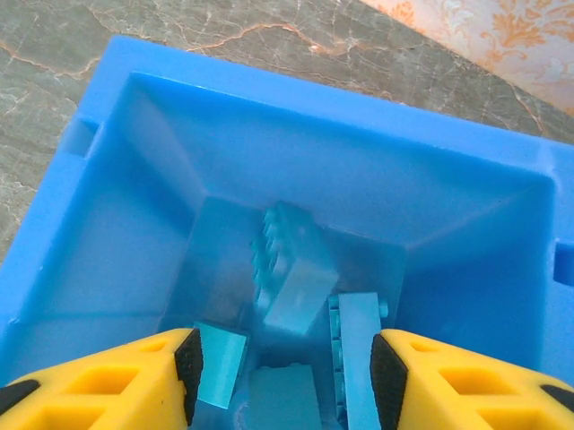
the light blue lego at x=221, y=345 left-right offset from the gripper axis (centimeters; count right as positive): -3.0
shift to point the jaws at the light blue plastic brick at x=283, y=403 (centimeters; count right and up as positive): [-0.1, -7.0]
TCP to the light blue lego at x=221, y=345 along tool axis (centimeters): 4.9
